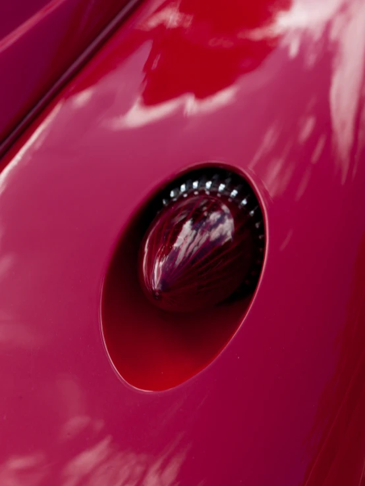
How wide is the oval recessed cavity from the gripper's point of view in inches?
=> 3.0
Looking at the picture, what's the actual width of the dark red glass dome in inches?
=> 2.3
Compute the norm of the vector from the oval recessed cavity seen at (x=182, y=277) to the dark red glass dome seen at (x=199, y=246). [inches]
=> 0.7
